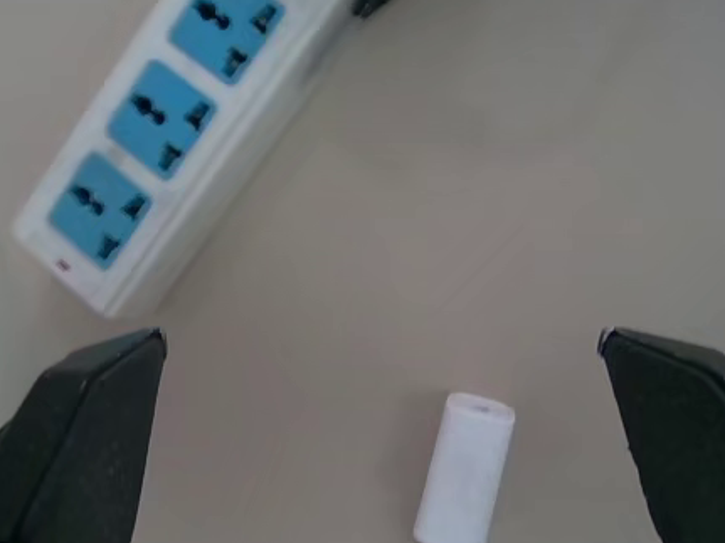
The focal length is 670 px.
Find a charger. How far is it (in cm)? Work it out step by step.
Pixel: (465, 474)
Edges: (427, 479), (497, 496)
Size in pixels = sqrt((497 - 427)^2 + (496 - 479)^2) = 72 px
Physical size ≈ 2.2 cm
Distance from the camera = focal length * physical size / size in pixels = 670 * 2.2 / 72 = 20.5 cm
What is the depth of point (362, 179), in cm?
23.8
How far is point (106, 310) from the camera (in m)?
0.24
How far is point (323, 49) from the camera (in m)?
0.23
